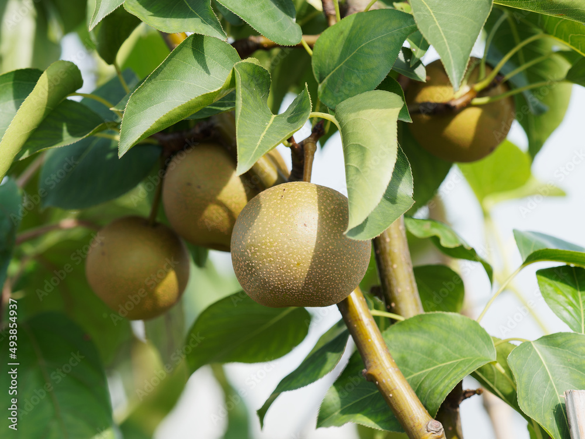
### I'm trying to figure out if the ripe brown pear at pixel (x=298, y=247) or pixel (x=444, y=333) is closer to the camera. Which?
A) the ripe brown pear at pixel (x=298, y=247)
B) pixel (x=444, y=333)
A

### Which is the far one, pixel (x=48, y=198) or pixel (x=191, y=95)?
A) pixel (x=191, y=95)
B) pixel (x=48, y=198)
B

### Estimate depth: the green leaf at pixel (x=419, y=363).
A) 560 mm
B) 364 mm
A

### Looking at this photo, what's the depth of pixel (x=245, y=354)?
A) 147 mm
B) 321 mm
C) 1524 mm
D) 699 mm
D

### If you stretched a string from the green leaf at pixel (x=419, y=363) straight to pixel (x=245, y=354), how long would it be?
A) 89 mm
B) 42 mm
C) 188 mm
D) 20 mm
C

